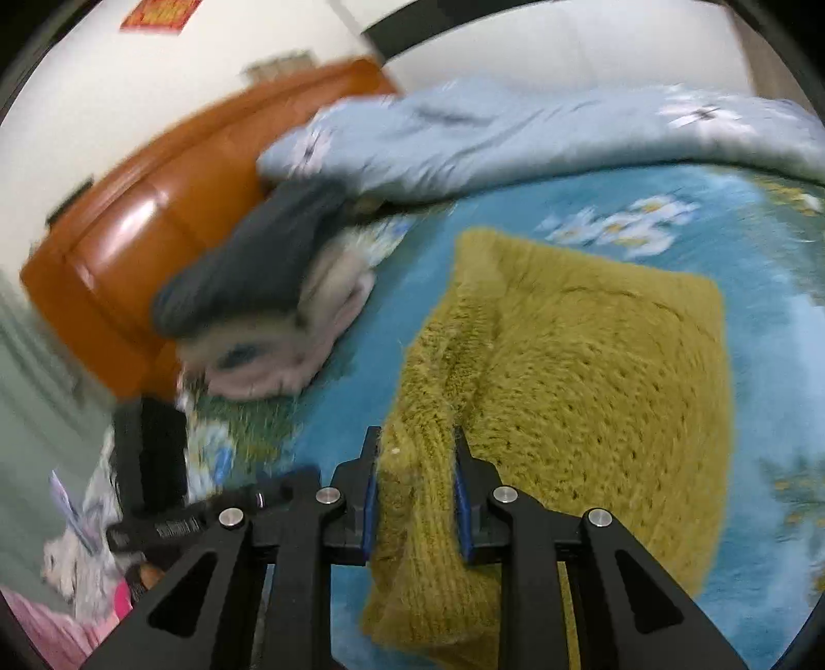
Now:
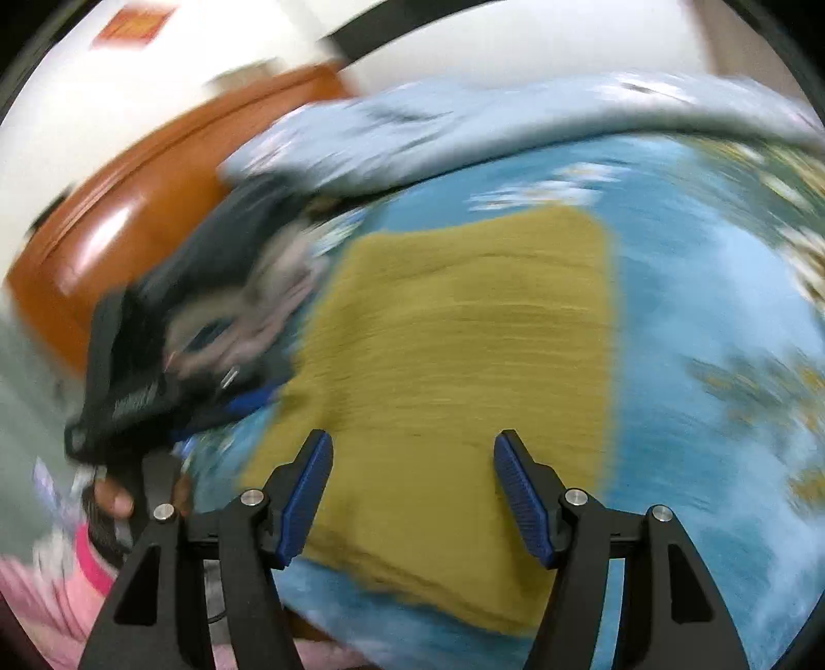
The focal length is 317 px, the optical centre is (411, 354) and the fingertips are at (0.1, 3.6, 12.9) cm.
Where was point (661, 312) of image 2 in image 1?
[742, 401]
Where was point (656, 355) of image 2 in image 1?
[737, 453]
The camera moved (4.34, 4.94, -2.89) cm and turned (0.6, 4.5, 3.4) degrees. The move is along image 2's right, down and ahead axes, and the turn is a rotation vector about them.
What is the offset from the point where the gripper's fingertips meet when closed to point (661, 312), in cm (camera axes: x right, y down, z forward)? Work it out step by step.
In image 1: (742, 401)
Lens distortion: too large to triangulate
Estimated depth ≈ 17.1 cm
Right of the camera ≈ 17.8 cm
Down from the camera ≈ -3.0 cm
Offset = (right, down, depth) − fingertips = (17.8, -3.0, 17.1) − (0.1, 3.6, 12.9) = (17.7, -6.6, 4.2) cm
Between the fingers? no
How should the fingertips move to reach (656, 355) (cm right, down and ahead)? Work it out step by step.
In image 1: (737, 453)
Lens distortion: too large to triangulate
Estimated depth ≈ 15.7 cm
Right of the camera ≈ 15.6 cm
Down from the camera ≈ 0.1 cm
Offset = (right, down, depth) − fingertips = (15.6, 0.1, 15.7) − (0.1, 3.6, 12.9) = (15.5, -3.5, 2.8) cm
Between the fingers? no
